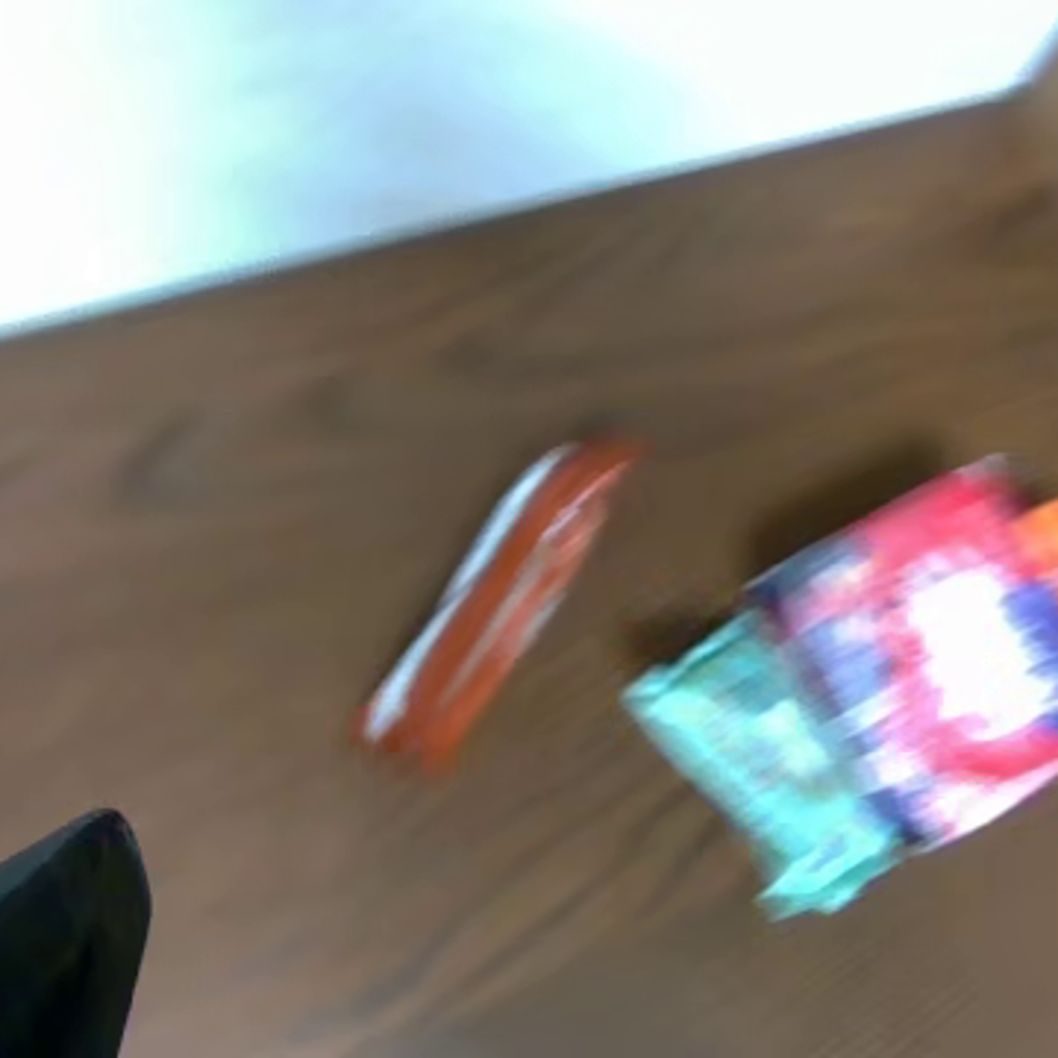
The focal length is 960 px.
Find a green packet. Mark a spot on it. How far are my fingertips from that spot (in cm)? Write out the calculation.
Where the fingertips would meet: at (597, 875), depth: about 9.5 cm
Green packet: at (730, 721), depth: about 39.9 cm
Ahead = object depth - fingertip depth = 39.9 - 9.5 = 30.4 cm
Right of the fingertips: about 5.5 cm
Down from the fingertips: about 4.7 cm
Distance = sqrt(ahead^2 + right^2 + down^2) = sqrt(30.4^2 + 5.5^2 + 4.7^2) = 31.2 cm
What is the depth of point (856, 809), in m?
0.394
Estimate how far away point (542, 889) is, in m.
0.403
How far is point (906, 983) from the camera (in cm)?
41.2
